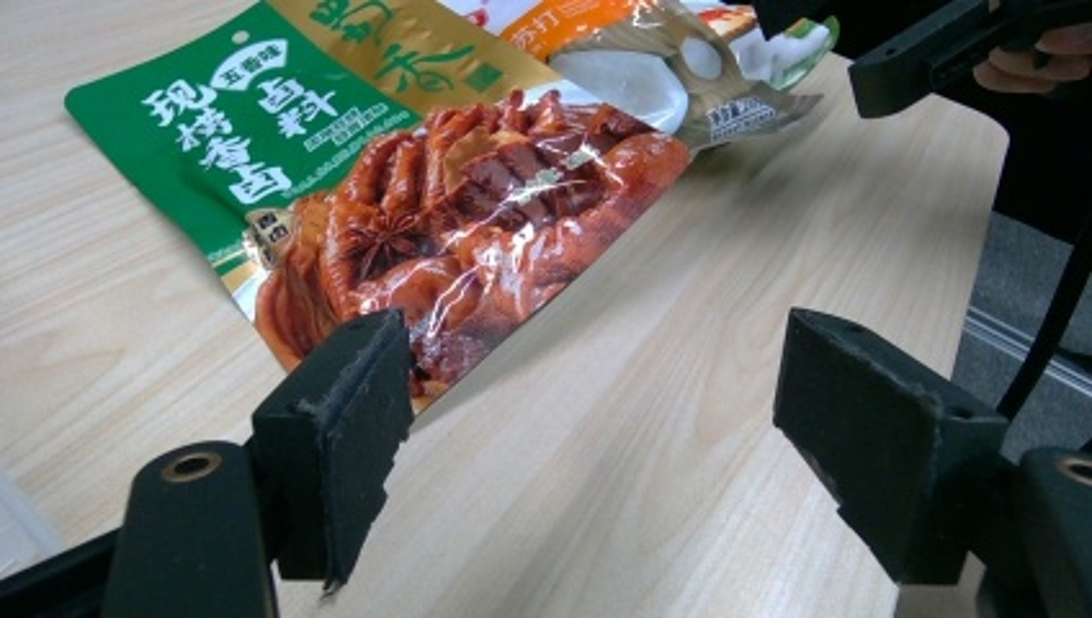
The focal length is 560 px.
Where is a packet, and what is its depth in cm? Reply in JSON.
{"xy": [379, 166], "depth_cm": 21.9}
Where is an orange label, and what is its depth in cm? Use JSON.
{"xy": [562, 29], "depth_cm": 28.2}
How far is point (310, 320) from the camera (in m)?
0.190
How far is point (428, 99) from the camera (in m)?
0.238
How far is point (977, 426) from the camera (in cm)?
6.5
